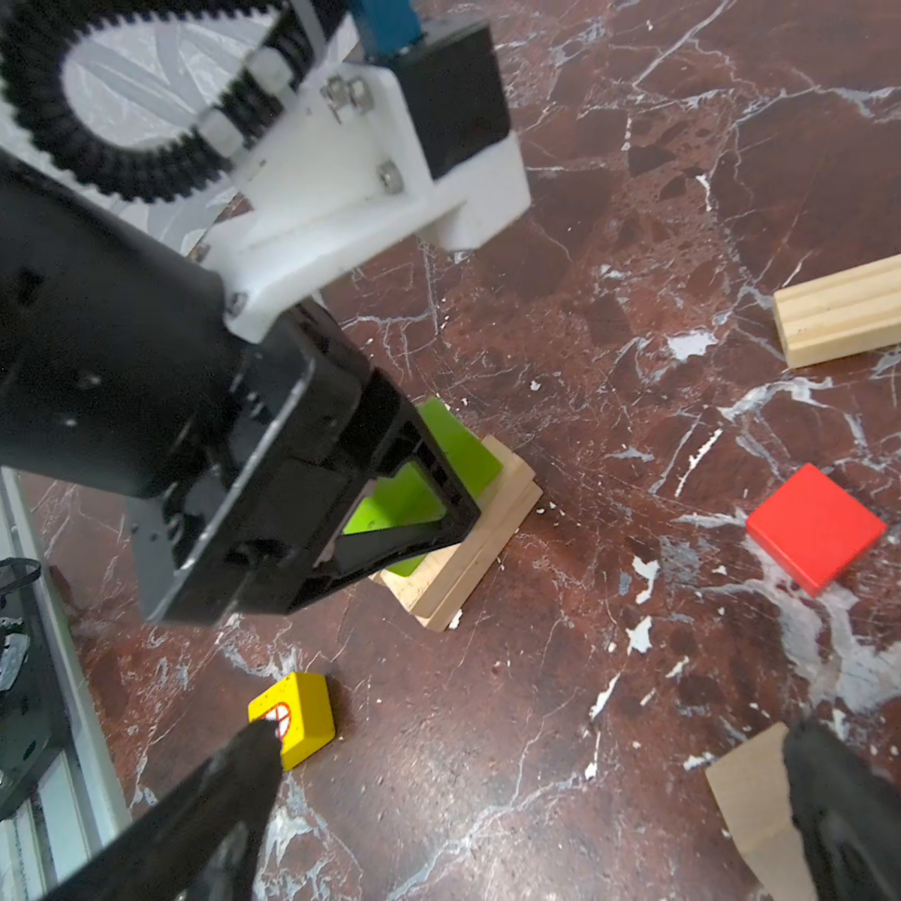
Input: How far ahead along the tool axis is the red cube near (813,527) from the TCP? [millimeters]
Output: 79mm.
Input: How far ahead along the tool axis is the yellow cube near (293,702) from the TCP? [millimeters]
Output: 94mm.
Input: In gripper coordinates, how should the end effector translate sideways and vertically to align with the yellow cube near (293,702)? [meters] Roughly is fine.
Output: Left: 0.10m, then down: 0.10m.
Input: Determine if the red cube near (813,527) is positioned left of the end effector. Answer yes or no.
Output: No.
